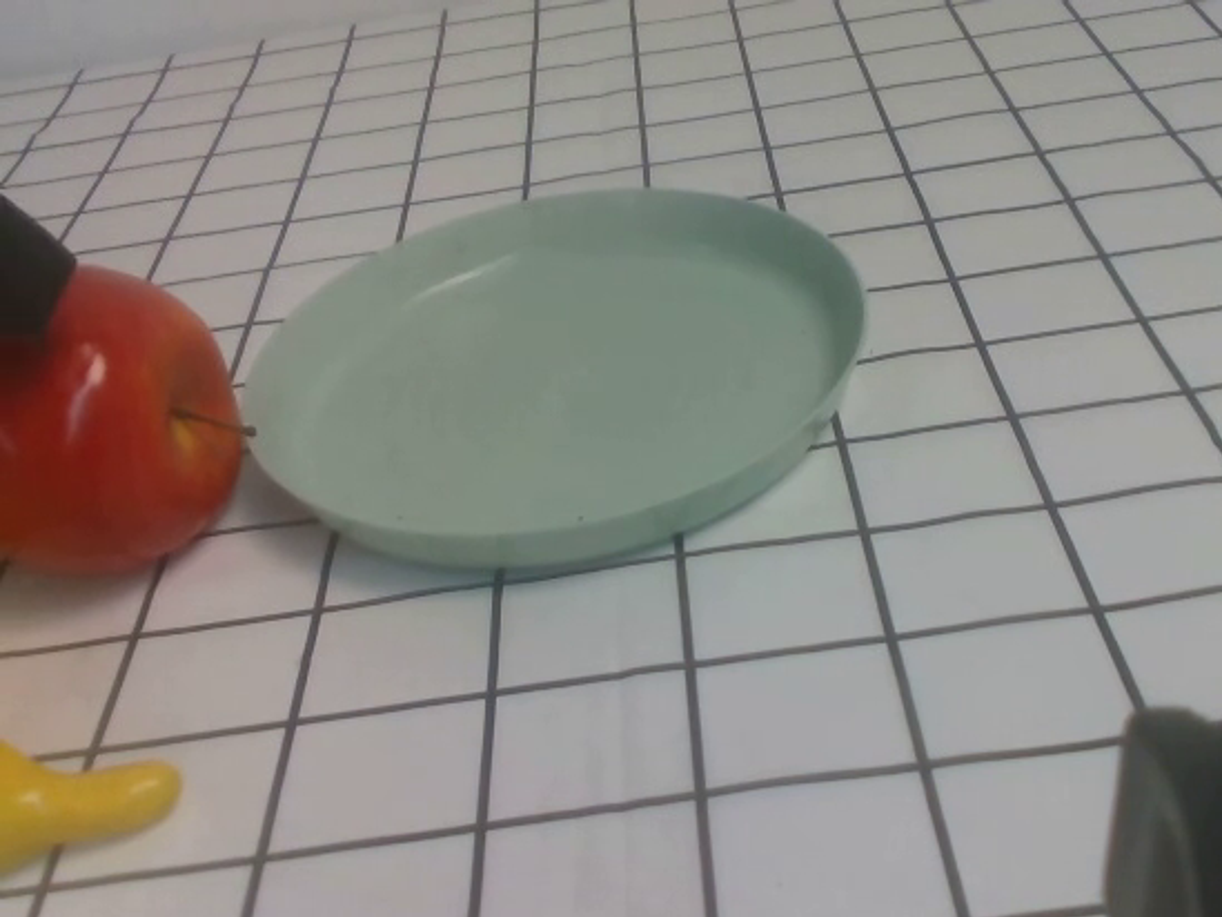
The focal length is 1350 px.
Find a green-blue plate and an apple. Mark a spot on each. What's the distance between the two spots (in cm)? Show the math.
Green-blue plate: pixel (559, 368), depth ≈ 43.3 cm
Apple: pixel (101, 426), depth ≈ 34.4 cm
Offset across the image ≈ 10.9 cm
Depth offset = 43.3 − 34.4 = 8.9 cm
Total distance = √(offset across the image² + depth offset²) = √(10.9² + 8.9²) = 14.1 cm
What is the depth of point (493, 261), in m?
0.482
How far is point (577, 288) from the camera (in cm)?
46.7
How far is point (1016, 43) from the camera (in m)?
0.576
